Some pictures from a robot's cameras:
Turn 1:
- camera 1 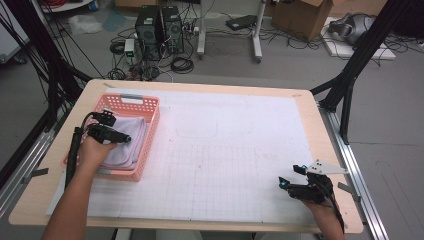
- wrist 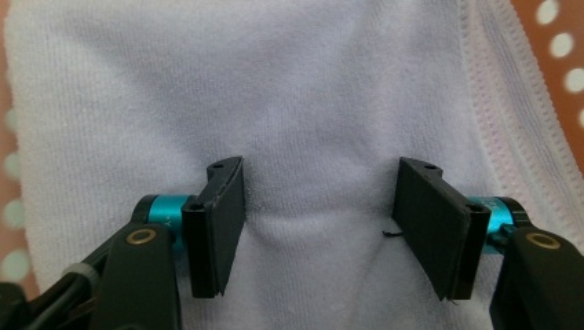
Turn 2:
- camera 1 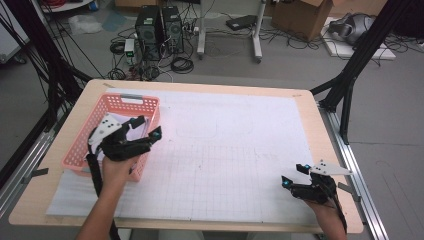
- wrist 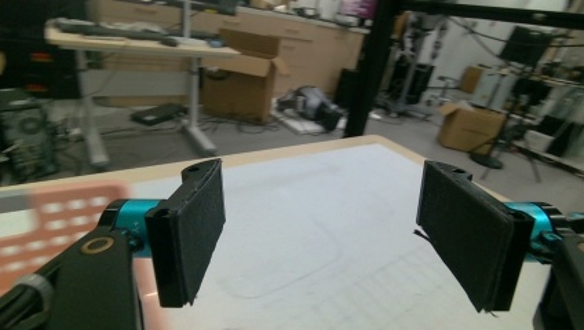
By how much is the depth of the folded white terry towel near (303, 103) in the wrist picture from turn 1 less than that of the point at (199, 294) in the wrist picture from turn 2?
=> 129 mm
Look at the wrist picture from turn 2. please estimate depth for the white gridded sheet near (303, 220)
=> 382 mm
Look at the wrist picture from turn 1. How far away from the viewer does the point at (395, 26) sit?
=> 139 mm
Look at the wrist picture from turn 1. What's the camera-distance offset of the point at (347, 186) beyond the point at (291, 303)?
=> 22 mm
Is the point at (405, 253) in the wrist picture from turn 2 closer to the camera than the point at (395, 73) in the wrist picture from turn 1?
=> no
